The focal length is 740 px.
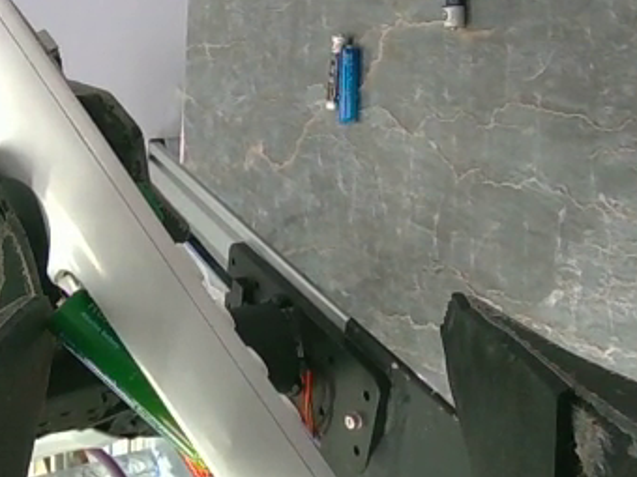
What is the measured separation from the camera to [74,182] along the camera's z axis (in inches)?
5.12

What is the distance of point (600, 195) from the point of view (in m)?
0.292

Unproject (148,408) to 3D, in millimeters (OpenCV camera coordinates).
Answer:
(-33, 33, 141)

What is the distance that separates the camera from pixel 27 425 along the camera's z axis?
12.8 centimetres

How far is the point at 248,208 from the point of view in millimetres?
559

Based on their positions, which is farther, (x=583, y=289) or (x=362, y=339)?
(x=362, y=339)

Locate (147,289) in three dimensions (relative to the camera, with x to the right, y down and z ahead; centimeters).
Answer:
(-3.1, 0.9, 13.1)

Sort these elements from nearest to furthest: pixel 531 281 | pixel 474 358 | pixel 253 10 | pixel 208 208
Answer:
pixel 474 358 < pixel 531 281 < pixel 253 10 < pixel 208 208

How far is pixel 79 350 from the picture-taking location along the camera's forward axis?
5.62 inches

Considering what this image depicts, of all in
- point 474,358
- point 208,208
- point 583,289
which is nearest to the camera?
point 474,358

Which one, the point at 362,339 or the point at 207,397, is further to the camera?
the point at 362,339

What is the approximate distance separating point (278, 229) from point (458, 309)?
0.379m

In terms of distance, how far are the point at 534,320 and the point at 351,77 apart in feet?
0.559

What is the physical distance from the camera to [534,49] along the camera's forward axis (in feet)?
1.016

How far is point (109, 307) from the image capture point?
0.134 metres

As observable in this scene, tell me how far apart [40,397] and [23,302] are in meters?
0.020

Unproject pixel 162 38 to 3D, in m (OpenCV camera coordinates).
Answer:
(-0.148, -0.189, 0.678)

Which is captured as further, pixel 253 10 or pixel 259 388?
pixel 253 10

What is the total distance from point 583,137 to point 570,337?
8.3 centimetres

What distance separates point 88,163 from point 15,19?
0.031 metres

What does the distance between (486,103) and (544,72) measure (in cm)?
3.5

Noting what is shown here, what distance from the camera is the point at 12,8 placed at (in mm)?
132

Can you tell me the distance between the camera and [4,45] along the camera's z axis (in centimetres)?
13.0
